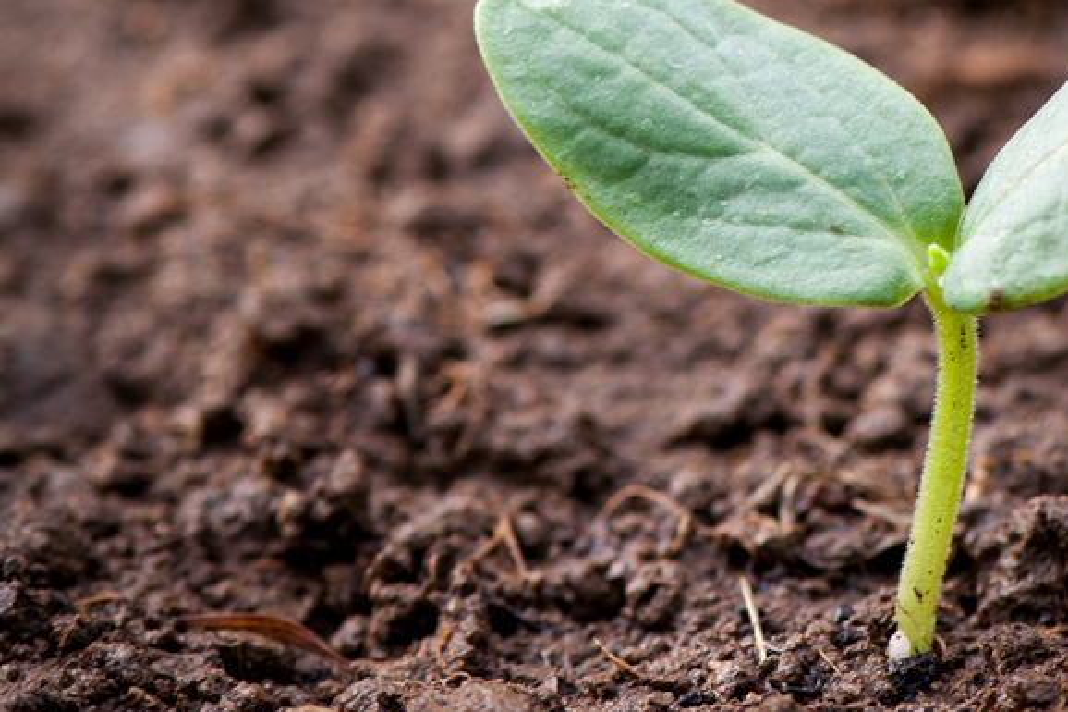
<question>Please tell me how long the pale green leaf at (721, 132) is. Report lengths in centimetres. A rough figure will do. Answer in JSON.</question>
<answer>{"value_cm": 4}</answer>
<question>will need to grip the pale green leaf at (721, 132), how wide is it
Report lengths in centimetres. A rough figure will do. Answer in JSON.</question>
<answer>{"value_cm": 2}</answer>
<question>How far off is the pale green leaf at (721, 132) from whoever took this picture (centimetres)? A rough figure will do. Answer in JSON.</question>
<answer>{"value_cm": 16}</answer>
